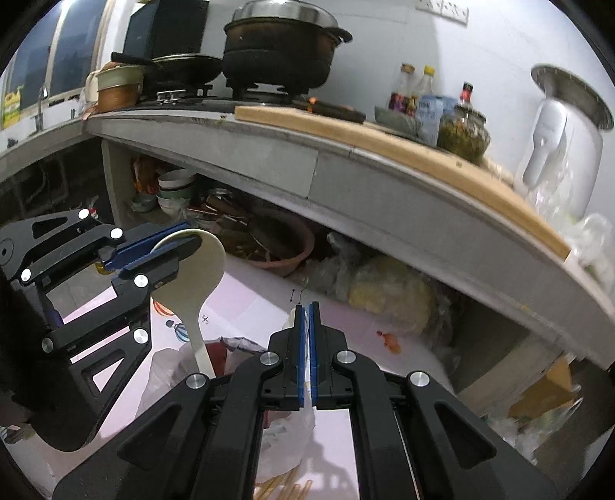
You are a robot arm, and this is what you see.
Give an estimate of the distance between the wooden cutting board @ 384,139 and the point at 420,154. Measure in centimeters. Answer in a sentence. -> The distance from the wooden cutting board @ 384,139 to the point at 420,154 is 4 cm.
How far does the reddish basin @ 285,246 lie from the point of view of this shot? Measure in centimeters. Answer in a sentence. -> The z-distance from the camera to the reddish basin @ 285,246 is 62 cm.
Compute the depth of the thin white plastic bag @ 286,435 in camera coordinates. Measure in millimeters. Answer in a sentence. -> The thin white plastic bag @ 286,435 lies at roughly 129 mm from the camera.
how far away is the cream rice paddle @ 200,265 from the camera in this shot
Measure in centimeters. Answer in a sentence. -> The z-distance from the camera to the cream rice paddle @ 200,265 is 15 cm.
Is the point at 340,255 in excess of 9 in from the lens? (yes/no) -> Yes.
